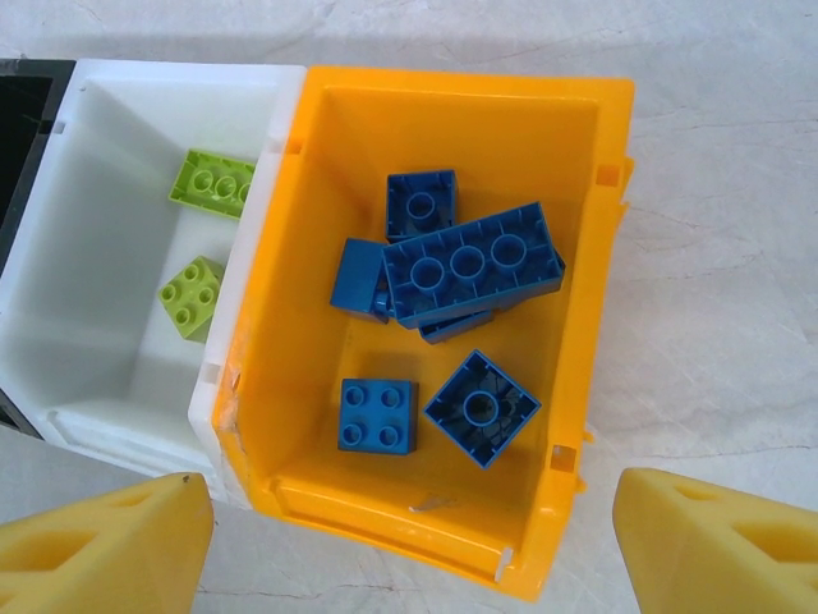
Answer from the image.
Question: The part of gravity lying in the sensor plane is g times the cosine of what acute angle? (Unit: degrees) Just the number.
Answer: 71

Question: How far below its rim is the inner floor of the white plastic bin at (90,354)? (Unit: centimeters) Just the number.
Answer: 8

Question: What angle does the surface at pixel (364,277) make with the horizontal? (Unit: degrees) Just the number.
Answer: 2

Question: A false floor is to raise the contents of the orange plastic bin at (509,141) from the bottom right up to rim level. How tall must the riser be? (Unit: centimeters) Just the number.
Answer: 8

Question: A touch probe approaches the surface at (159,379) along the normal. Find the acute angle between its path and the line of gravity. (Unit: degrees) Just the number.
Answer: 0

